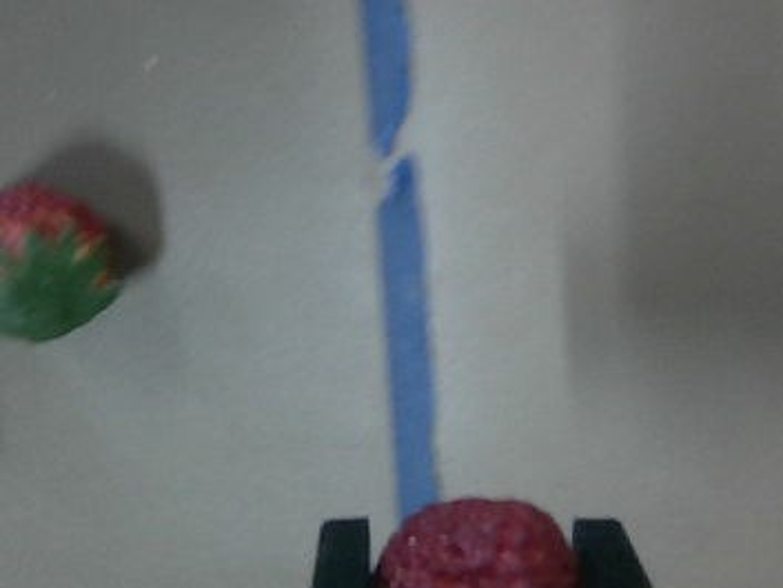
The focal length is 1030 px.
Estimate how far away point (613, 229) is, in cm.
19.3
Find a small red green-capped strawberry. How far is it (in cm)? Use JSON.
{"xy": [32, 258], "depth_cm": 20.1}
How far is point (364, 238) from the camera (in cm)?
20.7
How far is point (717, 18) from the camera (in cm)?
17.8
